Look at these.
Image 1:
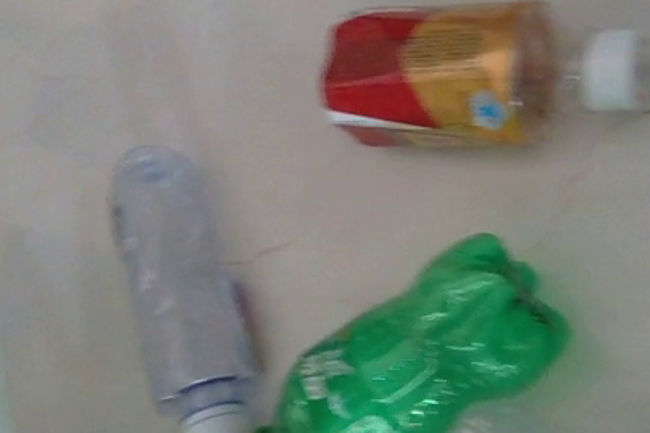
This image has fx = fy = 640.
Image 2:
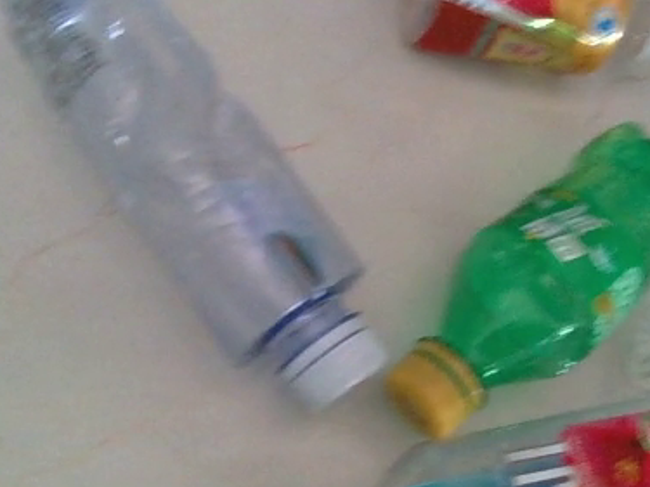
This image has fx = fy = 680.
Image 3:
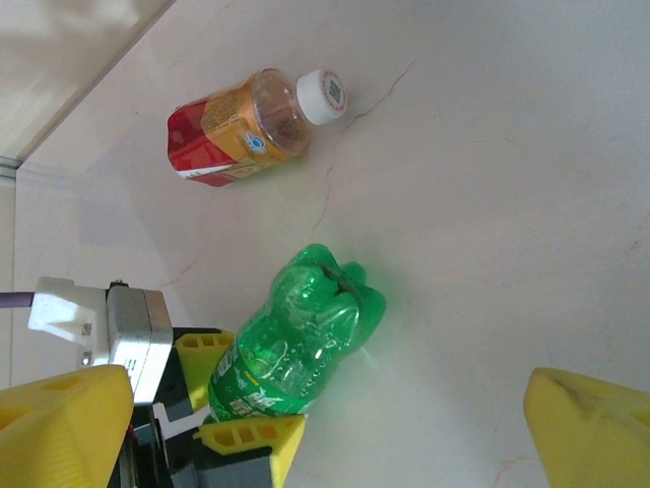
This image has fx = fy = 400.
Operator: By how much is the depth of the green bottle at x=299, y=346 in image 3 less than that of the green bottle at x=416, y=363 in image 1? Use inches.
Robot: 1.3 in
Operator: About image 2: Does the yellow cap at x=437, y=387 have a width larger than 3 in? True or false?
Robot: false
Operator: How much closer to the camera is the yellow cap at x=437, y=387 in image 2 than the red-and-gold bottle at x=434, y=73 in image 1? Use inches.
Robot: 1.3 in
